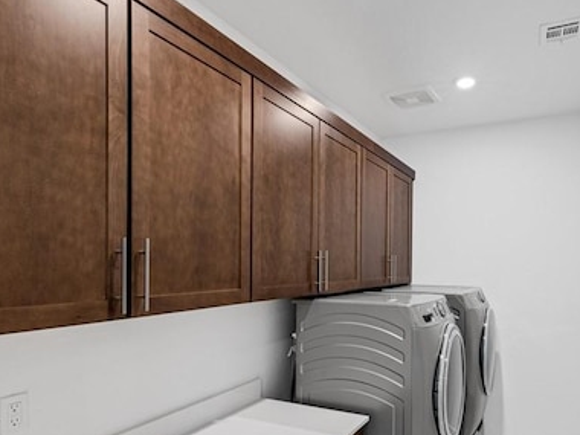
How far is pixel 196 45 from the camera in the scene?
1492 millimetres

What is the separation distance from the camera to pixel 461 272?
3.39 m

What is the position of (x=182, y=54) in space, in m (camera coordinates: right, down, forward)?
(-0.32, -0.50, 1.44)

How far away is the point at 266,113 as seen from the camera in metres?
1.77

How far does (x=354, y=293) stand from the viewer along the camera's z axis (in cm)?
247

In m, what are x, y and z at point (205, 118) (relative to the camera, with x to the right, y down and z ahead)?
(-0.27, -0.32, 1.50)

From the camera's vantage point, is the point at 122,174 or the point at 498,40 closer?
the point at 122,174

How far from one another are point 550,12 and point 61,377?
2410 millimetres

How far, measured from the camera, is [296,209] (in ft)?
6.33

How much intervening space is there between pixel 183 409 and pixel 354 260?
118 cm

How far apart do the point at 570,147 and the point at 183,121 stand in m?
2.93

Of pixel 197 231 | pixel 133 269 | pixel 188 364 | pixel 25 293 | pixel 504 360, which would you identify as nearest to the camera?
pixel 25 293

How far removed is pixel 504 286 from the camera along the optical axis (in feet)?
10.4

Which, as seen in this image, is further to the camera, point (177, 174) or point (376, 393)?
point (376, 393)

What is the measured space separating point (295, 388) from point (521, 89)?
233 cm

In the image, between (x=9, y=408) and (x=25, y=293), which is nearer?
(x=25, y=293)

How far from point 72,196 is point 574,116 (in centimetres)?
336

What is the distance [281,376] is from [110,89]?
1.71 meters

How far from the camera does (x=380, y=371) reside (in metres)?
1.86

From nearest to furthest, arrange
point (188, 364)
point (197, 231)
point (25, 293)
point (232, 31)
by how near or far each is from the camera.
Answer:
1. point (25, 293)
2. point (197, 231)
3. point (188, 364)
4. point (232, 31)

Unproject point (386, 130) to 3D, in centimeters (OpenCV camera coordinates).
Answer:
(86, -75, 371)

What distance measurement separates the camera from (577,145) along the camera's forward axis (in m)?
2.99

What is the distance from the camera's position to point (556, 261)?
298 centimetres
